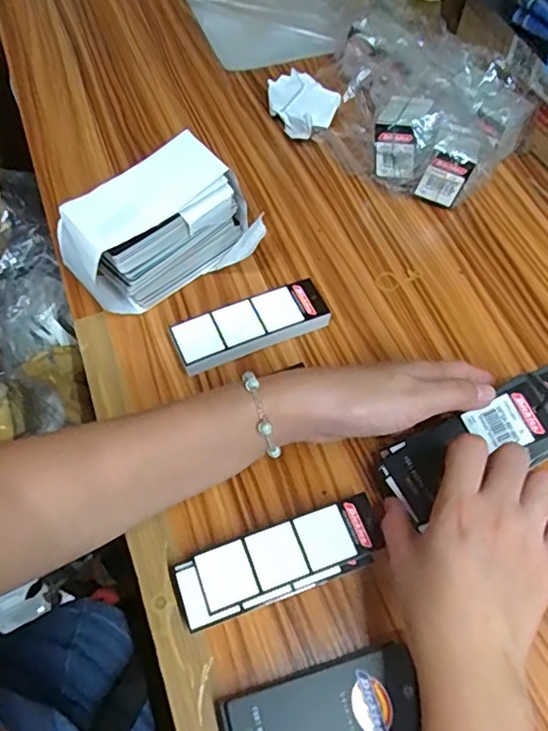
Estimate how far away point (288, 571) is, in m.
0.36
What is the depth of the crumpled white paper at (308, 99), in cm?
57.3
